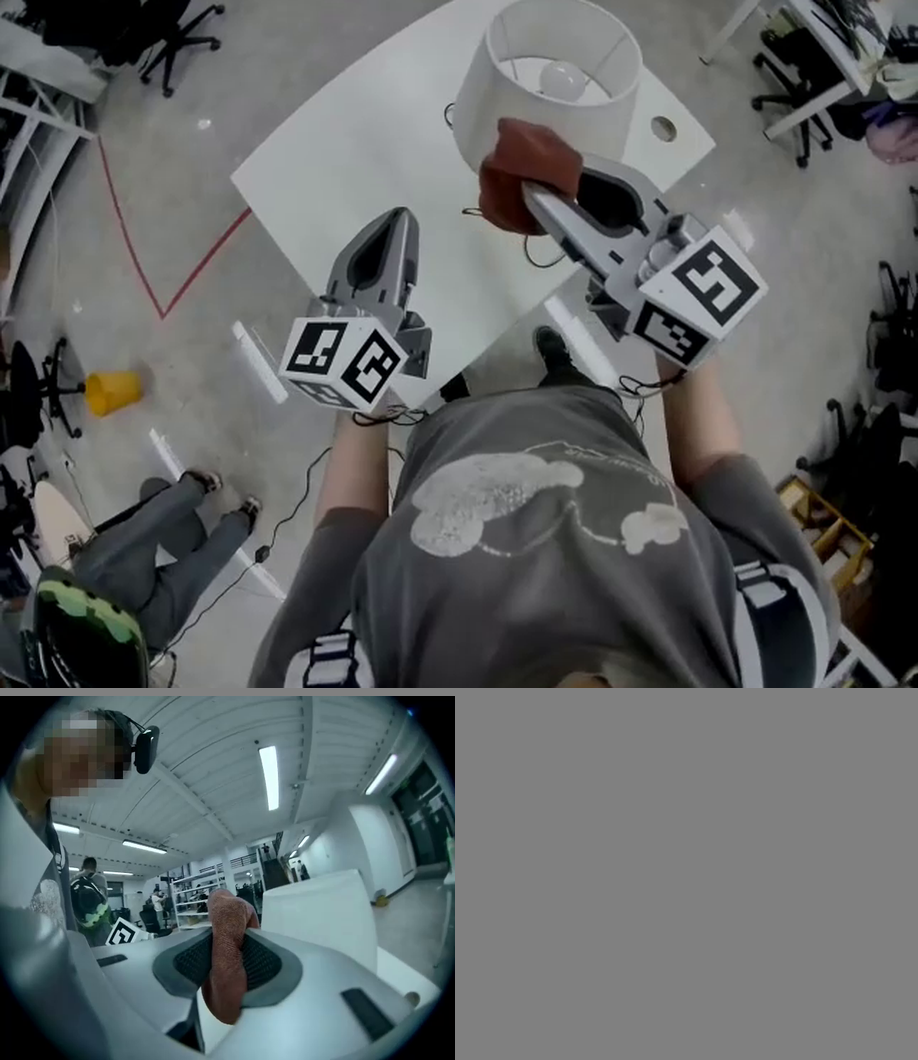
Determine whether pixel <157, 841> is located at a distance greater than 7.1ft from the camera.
yes
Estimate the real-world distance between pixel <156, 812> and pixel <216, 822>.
About 4.6ft apart.
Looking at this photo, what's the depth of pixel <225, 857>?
The camera is 11.8ft from pixel <225, 857>.
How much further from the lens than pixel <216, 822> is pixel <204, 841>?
Just about 3.4ft.
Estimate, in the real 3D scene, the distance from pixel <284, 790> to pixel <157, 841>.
I get 11.8ft.
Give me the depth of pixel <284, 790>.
5.9ft.
